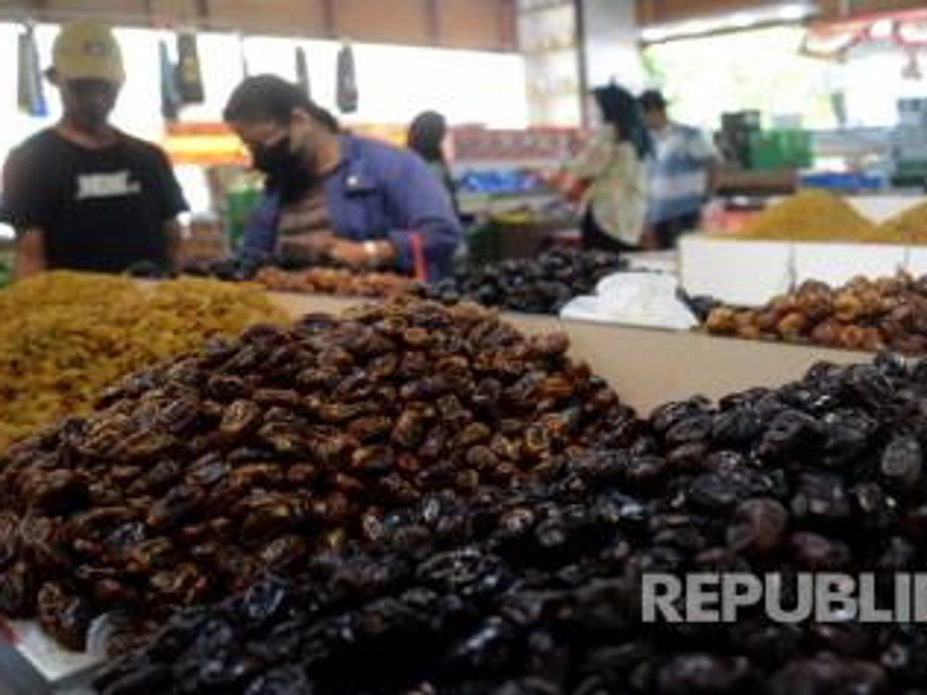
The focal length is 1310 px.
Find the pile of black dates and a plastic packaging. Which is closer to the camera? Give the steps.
Pile of black dates: pixel (532, 280), depth ≈ 284.1 cm
Plastic packaging: pixel (635, 303), depth ≈ 247.2 cm
Depths: 247.2 < 284.1
Closer to the camera: plastic packaging
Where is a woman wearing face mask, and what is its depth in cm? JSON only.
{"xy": [338, 189], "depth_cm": 338.0}
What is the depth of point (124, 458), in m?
1.950
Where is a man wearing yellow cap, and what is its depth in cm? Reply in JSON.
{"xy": [89, 174], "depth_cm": 353.5}
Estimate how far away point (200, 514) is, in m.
1.861
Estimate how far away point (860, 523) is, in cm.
160.1
